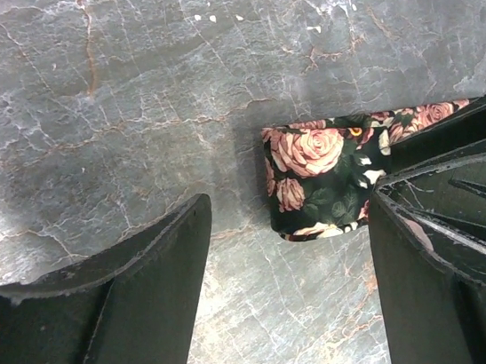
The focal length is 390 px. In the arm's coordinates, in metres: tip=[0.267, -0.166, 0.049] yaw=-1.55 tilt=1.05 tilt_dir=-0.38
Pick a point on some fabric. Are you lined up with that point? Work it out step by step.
Fabric: pixel (327, 154)
Where the gripper would land if lowered vertically: (242, 197)
Gap right in the image ≈ 0.021 m
Gap up in the image ≈ 0.019 m
Image right, in the arm's axes = (cos(yaw), sin(yaw)) = (cos(-1.55), sin(-1.55)) = (0.021, -1.000)
Image up, in the arm's axes = (-sin(yaw), cos(yaw)) = (1.000, 0.021)
Move = gap right * image right + gap up * image up = 0.021 * (0.021, -1.000) + 0.019 * (1.000, 0.021) = (0.019, -0.021) m
Target = tip + move = (0.267, -0.166) + (0.019, -0.021) = (0.286, -0.187) m
Distance to move = sqrt(0.019^2 + (-0.021)^2) = 0.028 m
Lined up (within 0.02 m)? 0.028 >= 0.02, so no
